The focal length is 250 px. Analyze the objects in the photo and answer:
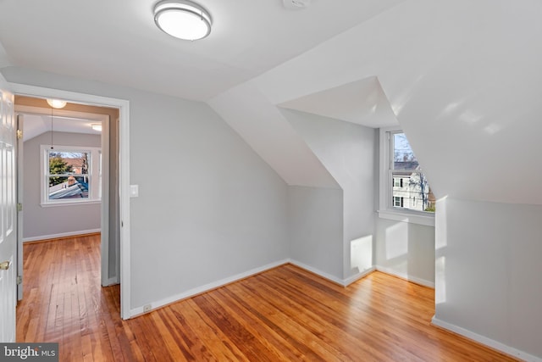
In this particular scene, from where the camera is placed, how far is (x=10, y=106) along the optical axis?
5.97ft

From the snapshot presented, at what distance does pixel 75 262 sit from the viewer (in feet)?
13.2

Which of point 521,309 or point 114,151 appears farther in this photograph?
point 114,151

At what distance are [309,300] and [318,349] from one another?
2.62ft

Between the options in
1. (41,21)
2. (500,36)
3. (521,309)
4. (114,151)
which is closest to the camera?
(500,36)

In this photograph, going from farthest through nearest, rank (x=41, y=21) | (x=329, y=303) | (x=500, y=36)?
(x=329, y=303) > (x=41, y=21) > (x=500, y=36)

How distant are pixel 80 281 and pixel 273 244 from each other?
8.61ft

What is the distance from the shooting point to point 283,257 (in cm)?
399

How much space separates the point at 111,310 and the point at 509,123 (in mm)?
3710

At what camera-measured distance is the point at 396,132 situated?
3.57 m

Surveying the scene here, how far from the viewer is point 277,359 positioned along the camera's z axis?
1.98 m

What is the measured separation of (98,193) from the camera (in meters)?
5.87

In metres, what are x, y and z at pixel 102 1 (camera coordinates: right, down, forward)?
(-0.83, -0.89, 1.26)

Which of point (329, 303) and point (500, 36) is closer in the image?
point (500, 36)

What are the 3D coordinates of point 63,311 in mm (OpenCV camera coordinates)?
(-2140, 1348, 2625)

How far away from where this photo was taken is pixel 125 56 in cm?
186

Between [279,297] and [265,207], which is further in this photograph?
[265,207]

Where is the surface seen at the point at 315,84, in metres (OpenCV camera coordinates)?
(0.35, -0.76, 2.01)

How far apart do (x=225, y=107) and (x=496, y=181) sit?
259 cm

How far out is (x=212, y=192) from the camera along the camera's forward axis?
10.3 feet

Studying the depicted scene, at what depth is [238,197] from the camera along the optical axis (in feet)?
11.1

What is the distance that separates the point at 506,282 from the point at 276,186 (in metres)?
2.67

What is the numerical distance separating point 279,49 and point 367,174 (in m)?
2.44
